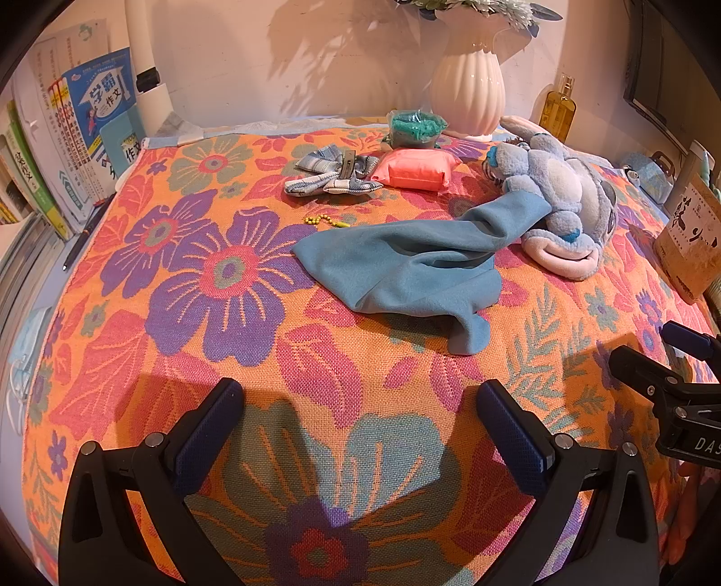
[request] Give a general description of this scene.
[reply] A gripper's dark jaws reach over a table covered with a bright cloth. A blue piece of fabric, a plush toy, a pink packet and a few other small items lie on it. Books stand on the left, and a white container holding flowers stands at the back.
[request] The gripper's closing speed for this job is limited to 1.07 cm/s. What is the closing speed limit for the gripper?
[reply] 1.07 cm/s
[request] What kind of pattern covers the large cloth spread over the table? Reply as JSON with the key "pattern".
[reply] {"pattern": "large colourful flowers and leaves"}
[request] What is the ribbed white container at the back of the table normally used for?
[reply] It is normally used for holding and displaying flowers.
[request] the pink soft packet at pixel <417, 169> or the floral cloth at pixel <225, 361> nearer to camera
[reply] floral cloth
